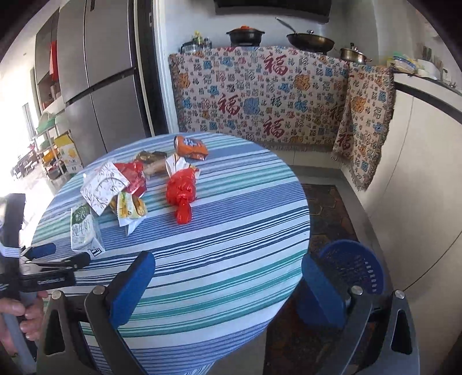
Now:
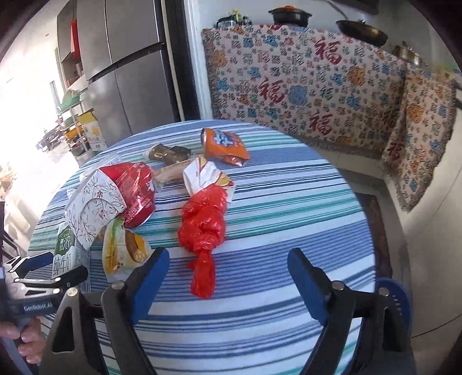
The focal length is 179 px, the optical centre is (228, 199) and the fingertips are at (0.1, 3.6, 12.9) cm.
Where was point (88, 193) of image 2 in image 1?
[102, 174]
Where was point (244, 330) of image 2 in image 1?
[214, 246]
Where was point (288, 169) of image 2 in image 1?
[238, 158]
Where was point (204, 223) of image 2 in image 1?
[182, 185]
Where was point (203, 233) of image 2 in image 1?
[182, 191]
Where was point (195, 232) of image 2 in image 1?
[176, 191]
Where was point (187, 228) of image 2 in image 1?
[171, 190]
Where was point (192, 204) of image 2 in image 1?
[173, 178]
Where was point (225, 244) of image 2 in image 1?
[196, 201]
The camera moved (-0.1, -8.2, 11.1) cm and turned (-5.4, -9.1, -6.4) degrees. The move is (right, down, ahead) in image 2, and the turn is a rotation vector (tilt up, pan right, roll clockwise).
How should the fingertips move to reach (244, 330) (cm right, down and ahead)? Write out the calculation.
In image 1: (214, 246)
Lens distortion: too large to triangulate
Depth by eye ≈ 13.4 cm
Right of the camera ≈ 1.6 cm
Down from the camera ≈ 12.3 cm
Offset = (right, down, depth) - fingertips = (1.6, 12.3, 13.4) - (0.1, 3.6, 12.9) = (1.5, 8.7, 0.5) cm
Would the fingertips close on that exact spot? no
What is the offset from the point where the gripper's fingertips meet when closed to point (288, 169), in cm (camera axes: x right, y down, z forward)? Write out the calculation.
In image 1: (238, 158)
Lens distortion: small
Corrected for the turn = (238, 158) rotated by (5.4, 9.1, 6.4) degrees = (273, 142)
Disparity in y = 142 - 169 = -27 px
Pixels from centre = 142 - 199 = -57 px
Depth = (focal length × move down - pixels from centre × move ahead) / disparity = (179 × (-8.2) - (-57) × 11.1) / (-27) = (-1467.8 - (-632.7)) / (-27) = -835.1 / (-27) = 30.9 cm
Right of the camera ≈ 11.0 cm
Down from the camera ≈ -5.4 cm
Offset = (right, down, depth) - fingertips = (11.0, -5.4, 30.9) - (0.1, 3.6, 12.9) = (10.9, -9.0, 18.0) cm
Would the fingertips close on that exact spot? no
